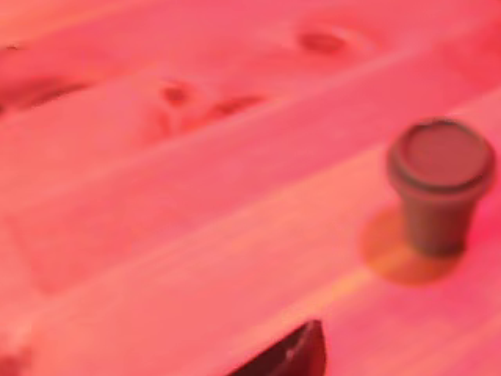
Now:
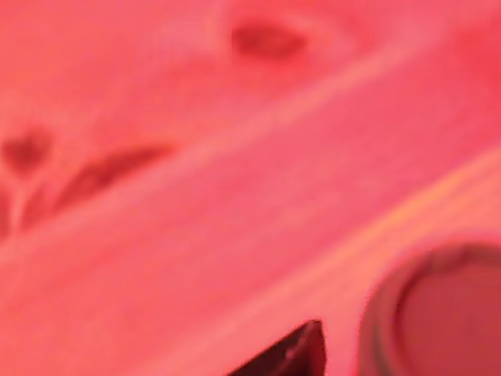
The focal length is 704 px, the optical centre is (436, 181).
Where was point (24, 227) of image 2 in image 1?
[178, 133]
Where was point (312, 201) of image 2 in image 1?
[350, 128]
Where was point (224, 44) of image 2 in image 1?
[296, 43]
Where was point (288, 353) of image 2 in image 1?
on the gripper
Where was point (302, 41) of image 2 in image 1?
[343, 43]
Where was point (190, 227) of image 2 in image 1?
[278, 138]
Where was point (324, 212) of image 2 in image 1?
[357, 134]
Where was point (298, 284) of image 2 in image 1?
[342, 168]
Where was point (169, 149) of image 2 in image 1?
[263, 98]
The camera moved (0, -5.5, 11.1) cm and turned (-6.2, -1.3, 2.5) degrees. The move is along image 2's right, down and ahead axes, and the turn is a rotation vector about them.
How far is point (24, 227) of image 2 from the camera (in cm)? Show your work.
Match in image 1: (178, 133)
Lens distortion: small
Corrected for the turn = (178, 133) rotated by (6.2, 1.3, -2.5) degrees = (189, 67)
Parallax in x = 189 - 24 = 165 px
Pixels from centre = 189 - 436 = -247 px
Depth = (focal length * move right - pixels from centre * move ahead) / parallax = (704 * 0 - (-247) * 11.1) / 165 = (0 - (-2741.7)) / 165 = 2741.7 / 165 = 16.6 cm
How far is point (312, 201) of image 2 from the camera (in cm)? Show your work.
Match in image 1: (350, 128)
Lens distortion: small
Corrected for the turn = (350, 128) rotated by (6.2, 1.3, -2.5) degrees = (361, 54)
Parallax in y = 54 - 201 = -147 px
Pixels from centre = 54 - 181 = -127 px
Depth = (focal length * move down - pixels from centre * move ahead) / parallax = (704 * (-5.5) - (-127) * 11.1) / (-147) = (-3872 - (-1409.7)) / (-147) = -2462.3 / (-147) = 16.8 cm
